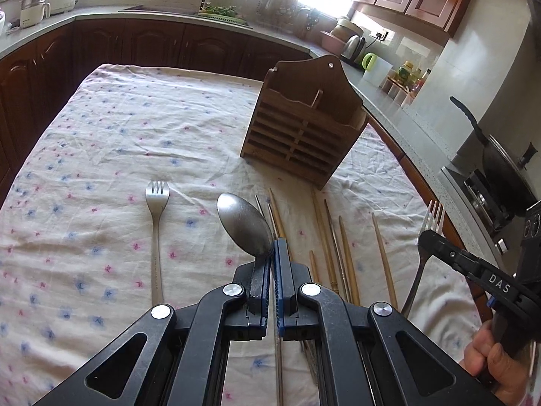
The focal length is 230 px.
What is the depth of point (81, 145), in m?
0.248
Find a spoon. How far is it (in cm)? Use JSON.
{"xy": [243, 223], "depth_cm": 10.6}
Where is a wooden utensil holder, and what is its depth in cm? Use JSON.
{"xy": [308, 117], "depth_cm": 29.0}
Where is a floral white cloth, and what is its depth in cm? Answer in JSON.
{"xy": [88, 221], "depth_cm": 18.9}
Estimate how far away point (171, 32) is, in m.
0.950
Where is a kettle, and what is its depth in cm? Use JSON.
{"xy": [354, 46], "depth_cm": 122.5}
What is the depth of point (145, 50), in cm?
98.1
